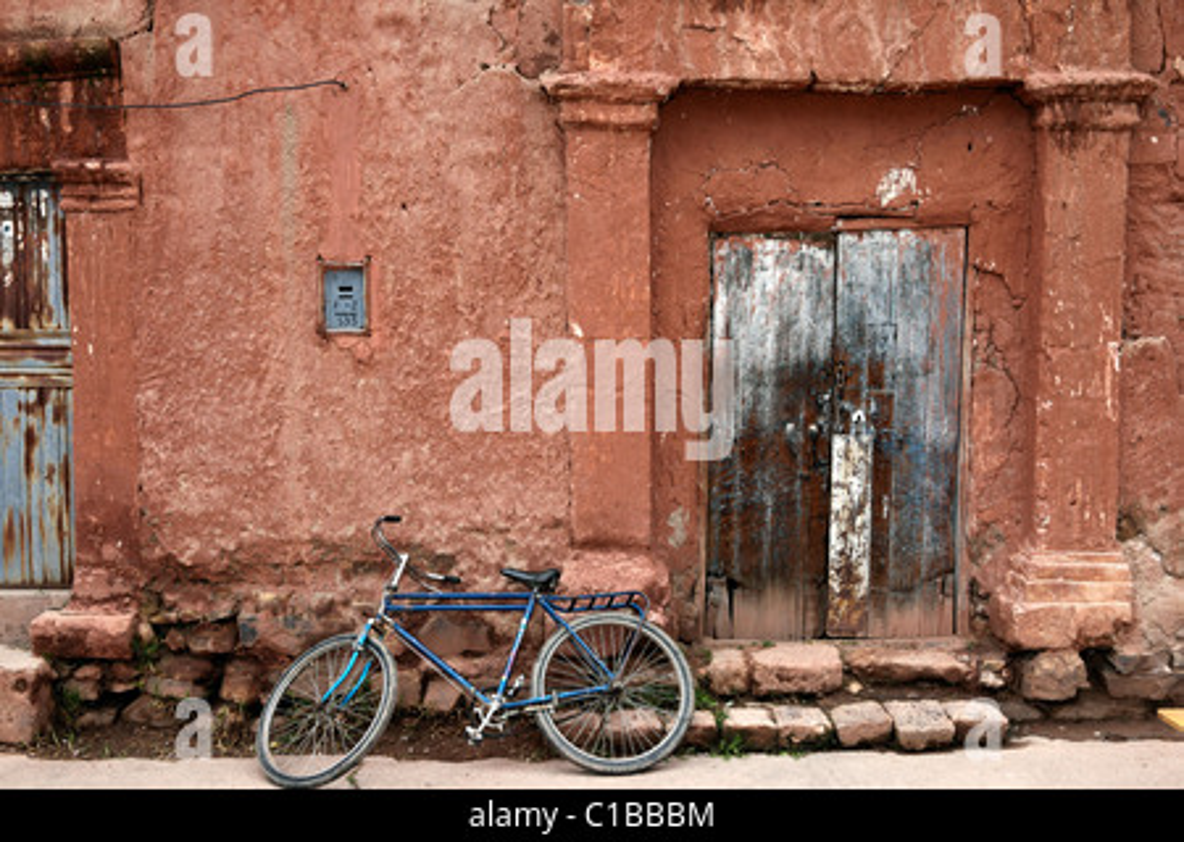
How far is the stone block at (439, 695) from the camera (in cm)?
455.1
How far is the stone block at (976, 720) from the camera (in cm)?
434.0
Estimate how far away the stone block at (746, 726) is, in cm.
427.0
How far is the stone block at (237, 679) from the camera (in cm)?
464.1
